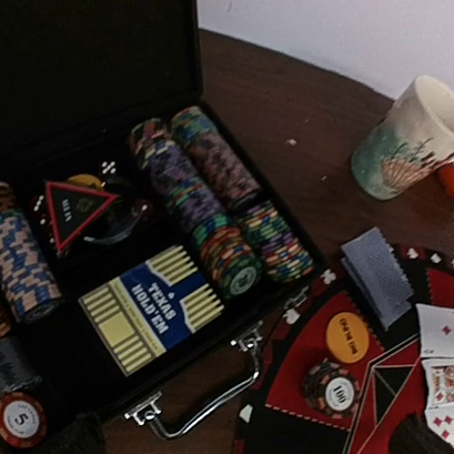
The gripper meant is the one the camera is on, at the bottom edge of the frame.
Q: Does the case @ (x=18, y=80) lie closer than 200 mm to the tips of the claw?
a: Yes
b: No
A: b
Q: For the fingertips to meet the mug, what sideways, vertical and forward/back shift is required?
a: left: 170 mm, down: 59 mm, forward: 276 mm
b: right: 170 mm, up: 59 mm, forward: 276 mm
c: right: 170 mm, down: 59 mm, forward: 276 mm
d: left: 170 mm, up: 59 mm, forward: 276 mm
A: b
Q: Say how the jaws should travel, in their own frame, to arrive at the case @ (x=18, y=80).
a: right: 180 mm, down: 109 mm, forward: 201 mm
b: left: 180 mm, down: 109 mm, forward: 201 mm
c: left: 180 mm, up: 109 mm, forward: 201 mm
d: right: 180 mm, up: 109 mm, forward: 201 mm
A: c
